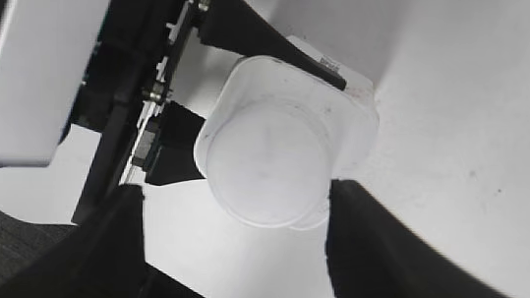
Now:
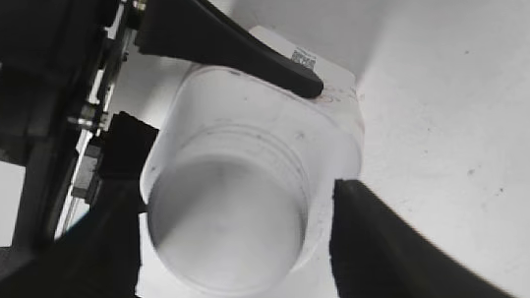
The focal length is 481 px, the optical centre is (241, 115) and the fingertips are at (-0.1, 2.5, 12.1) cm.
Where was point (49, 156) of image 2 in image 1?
[123, 123]
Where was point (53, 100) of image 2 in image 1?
[136, 73]
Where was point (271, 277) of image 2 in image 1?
[303, 210]
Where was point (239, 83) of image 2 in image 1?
[280, 69]
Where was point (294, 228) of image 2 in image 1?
[322, 172]
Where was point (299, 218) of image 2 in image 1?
[328, 164]
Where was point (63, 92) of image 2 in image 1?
[143, 69]
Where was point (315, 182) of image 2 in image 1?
[338, 146]
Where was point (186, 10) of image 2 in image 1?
[242, 10]
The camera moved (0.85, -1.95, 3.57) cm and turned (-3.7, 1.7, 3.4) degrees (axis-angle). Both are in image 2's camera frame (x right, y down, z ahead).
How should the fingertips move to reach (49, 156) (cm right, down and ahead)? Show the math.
Match in image 1: (123, 123)
Lens distortion: small
With the camera's turn undone = (123, 123) rotated by (3.7, -1.7, -3.4) degrees = (107, 99)
Shift in x = 107 - 49 = 58 px
Pixels from centre = 107 - 241 = -134 px
Depth = (focal length * move right - pixels from centre * move ahead) / shift = (481 * 0.85 - (-134) * 3.57) / 58 = (408.85 - (-478.38)) / 58 = 887.23 / 58 = 15.3 cm
Right of the camera = (x - centre x) * depth / focal length = (49 - 241) * 15.3 / 481 = -6.1 cm
Down from the camera = (y - centre y) * depth / focal length = (156 - 115) * 15.3 / 481 = 1.3 cm
Offset = (right, down, depth) - fingertips = (-6.1, 1.3, 15.3) - (-0.1, 2.5, 12.1) = (-6.0, -1.2, 3.2) cm
Would the fingertips close on that exact spot? no
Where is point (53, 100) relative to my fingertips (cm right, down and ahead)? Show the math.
Match in image 1: (136, 73)
Lens distortion: small
With the camera's turn undone = (136, 73) rotated by (3.7, -1.7, -3.4) degrees = (117, 48)
Shift in x = 117 - 53 = 64 px
Pixels from centre = 117 - 241 = -124 px
Depth = (focal length * move right - pixels from centre * move ahead) / shift = (481 * 0.85 - (-124) * 3.57) / 64 = (408.85 - (-442.68)) / 64 = 851.53 / 64 = 13.3 cm
Right of the camera = (x - centre x) * depth / focal length = (53 - 241) * 13.3 / 481 = -5.2 cm
Down from the camera = (y - centre y) * depth / focal length = (100 - 115) * 13.3 / 481 = -0.4 cm
Offset = (right, down, depth) - fingertips = (-5.2, -0.4, 13.3) - (-0.1, 2.5, 12.1) = (-5.1, -2.9, 1.2) cm
Would the fingertips close on that exact spot? no
